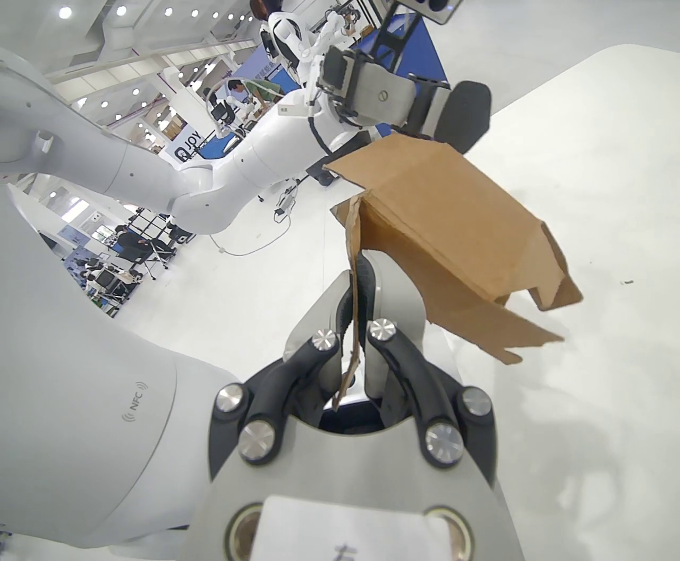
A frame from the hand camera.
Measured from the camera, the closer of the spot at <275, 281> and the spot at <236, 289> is the spot at <275, 281>.
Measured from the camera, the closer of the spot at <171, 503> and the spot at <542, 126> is the spot at <171, 503>.
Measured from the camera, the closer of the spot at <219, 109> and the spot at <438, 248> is the spot at <438, 248>.
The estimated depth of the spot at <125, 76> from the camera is 4.26 metres.
